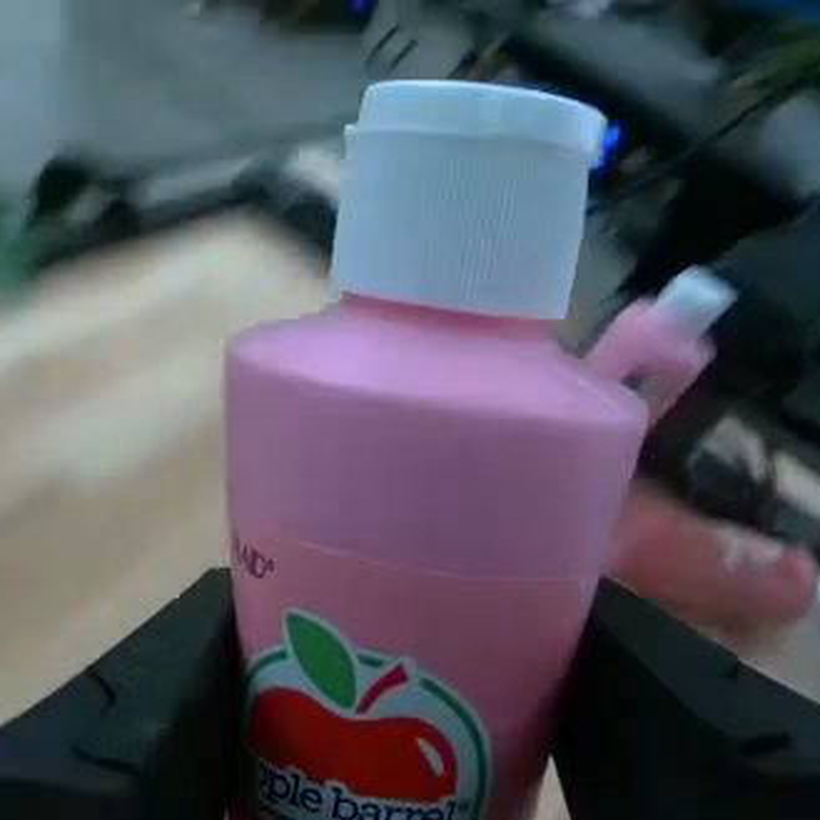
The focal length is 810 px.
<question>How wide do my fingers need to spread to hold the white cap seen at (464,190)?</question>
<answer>2.5 cm.</answer>
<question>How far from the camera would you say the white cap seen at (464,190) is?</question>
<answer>7.6 cm.</answer>
